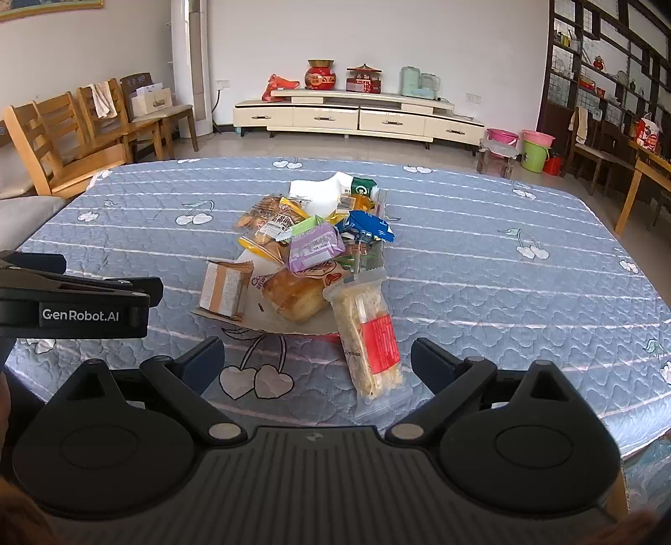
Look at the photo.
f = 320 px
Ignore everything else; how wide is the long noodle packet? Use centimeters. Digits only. 3.8
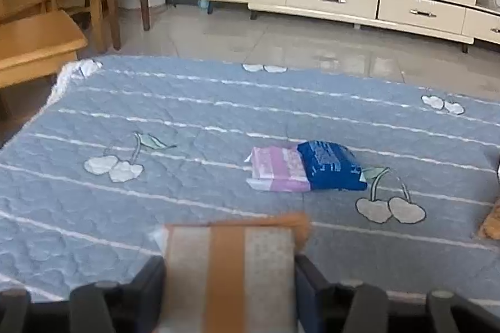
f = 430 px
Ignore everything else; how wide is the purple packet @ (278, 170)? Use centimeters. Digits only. 4.8
